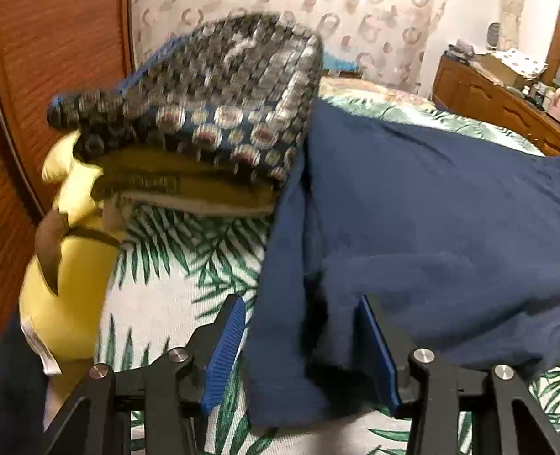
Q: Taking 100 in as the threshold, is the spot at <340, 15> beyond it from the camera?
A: No.
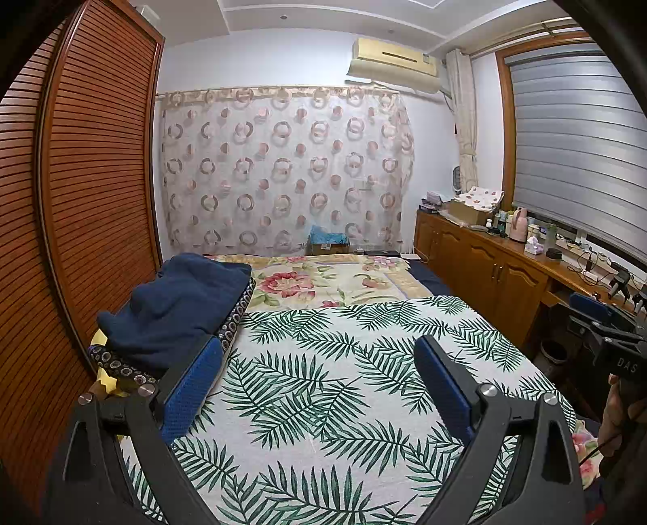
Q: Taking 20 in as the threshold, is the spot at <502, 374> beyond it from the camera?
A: No.
